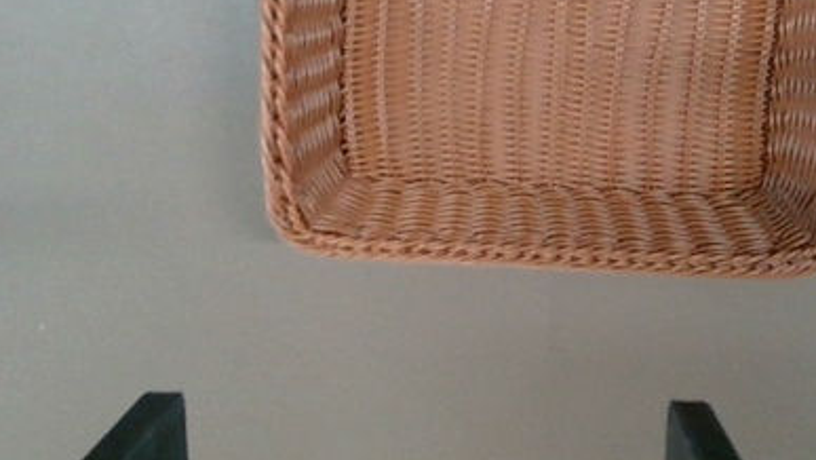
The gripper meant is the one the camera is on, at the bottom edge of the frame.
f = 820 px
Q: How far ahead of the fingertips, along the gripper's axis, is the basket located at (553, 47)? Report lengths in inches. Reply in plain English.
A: I'd say 14.3 inches.
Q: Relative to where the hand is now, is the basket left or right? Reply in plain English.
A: Right, I think.
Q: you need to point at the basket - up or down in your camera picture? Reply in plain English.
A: Move the hand up.
